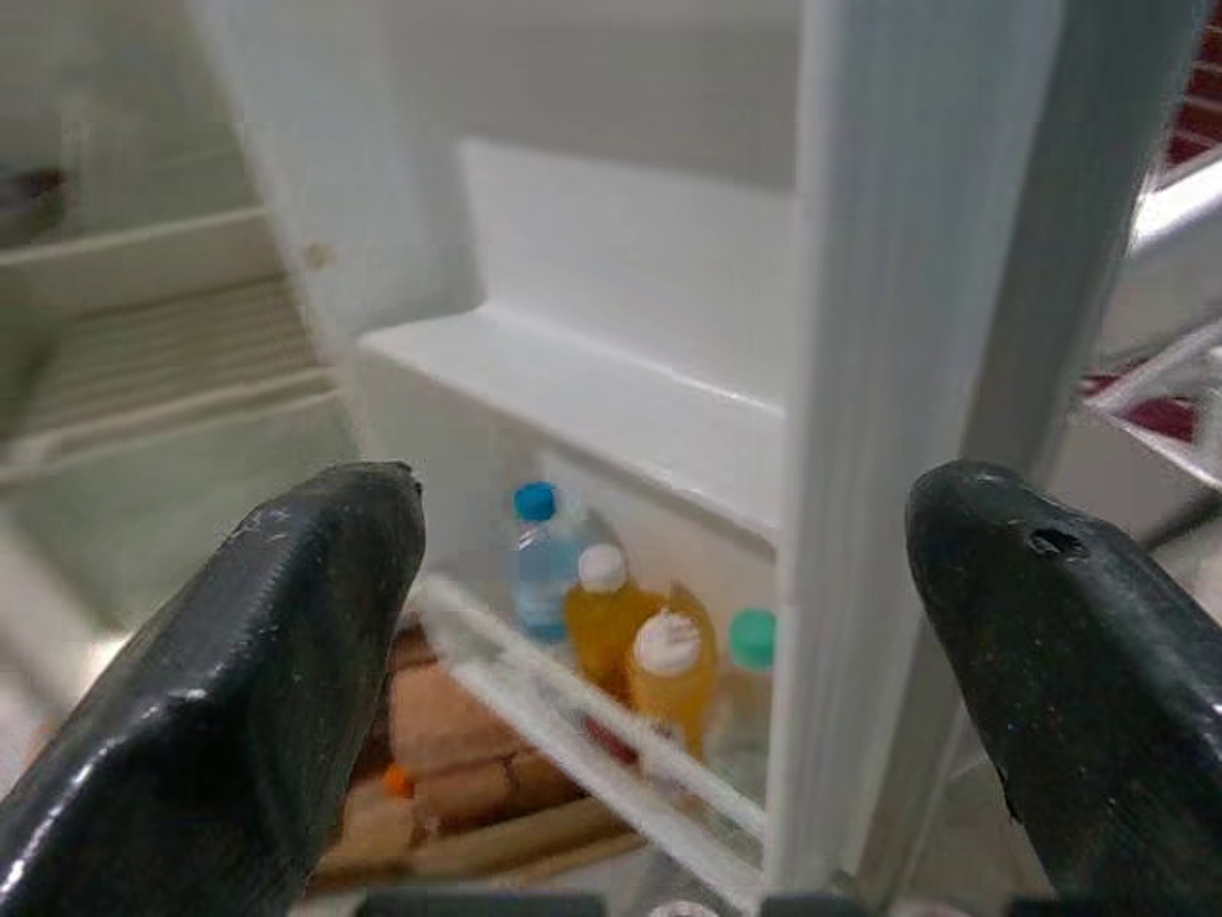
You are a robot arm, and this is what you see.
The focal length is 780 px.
> Would the green cap at (753, 629) have to move rightward in the image to sit directly above or below the blue cap at (531, 497)? Format: JSON
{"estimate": "no"}
> Which of the green cap at (753, 629) or the blue cap at (531, 497) would come nearer the other if slid leftward in the camera's view? Format: JSON
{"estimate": "the green cap"}
